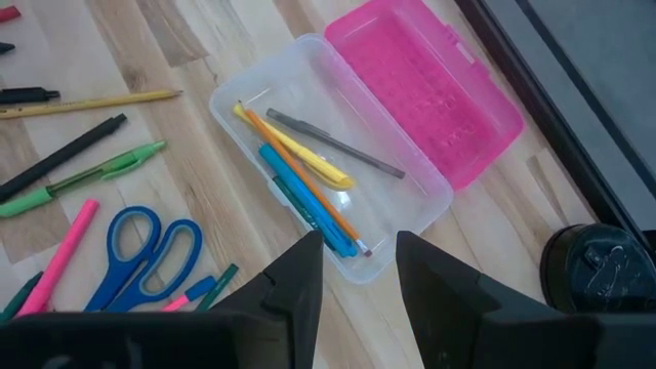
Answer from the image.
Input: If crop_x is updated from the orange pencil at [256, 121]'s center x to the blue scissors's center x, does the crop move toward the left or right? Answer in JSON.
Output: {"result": "left"}
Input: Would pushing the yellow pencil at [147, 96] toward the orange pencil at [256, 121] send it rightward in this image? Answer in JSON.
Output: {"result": "yes"}
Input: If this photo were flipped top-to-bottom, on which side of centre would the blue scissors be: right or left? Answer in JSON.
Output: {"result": "left"}
